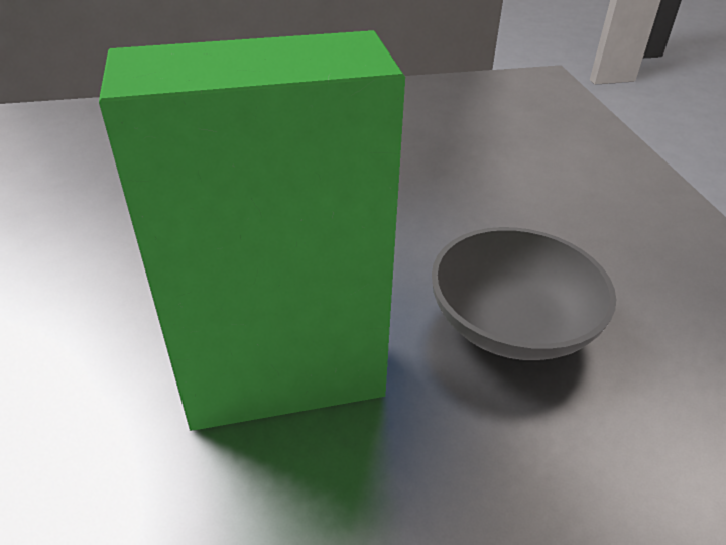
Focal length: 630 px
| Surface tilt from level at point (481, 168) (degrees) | 0 |
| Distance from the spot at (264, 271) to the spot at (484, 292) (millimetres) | 154 |
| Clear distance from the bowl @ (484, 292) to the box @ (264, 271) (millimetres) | 33 |
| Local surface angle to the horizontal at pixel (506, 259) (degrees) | 49 |
